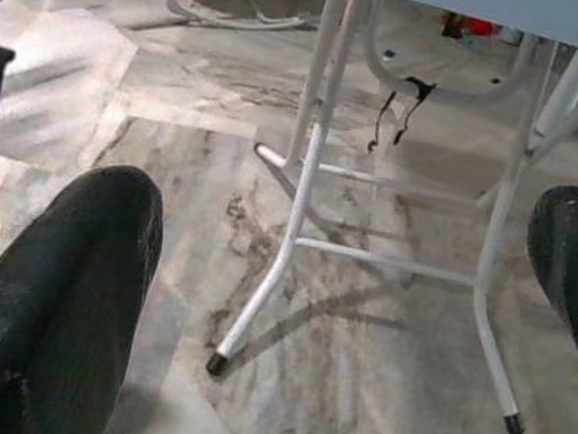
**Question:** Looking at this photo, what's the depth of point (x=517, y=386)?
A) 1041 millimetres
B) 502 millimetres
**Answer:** A

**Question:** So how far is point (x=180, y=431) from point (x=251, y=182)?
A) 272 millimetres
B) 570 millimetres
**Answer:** B

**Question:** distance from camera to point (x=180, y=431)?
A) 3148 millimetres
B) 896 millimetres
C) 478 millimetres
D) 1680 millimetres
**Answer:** B

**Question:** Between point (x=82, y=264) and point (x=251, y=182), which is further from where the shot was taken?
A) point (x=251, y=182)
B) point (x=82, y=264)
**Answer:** A

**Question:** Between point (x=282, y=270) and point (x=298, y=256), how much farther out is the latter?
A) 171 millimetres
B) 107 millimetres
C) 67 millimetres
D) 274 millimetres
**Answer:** A

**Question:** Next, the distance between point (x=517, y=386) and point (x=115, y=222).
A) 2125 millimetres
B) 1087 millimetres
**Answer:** B

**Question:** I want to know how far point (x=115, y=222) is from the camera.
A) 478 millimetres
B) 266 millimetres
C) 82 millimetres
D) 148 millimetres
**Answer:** C

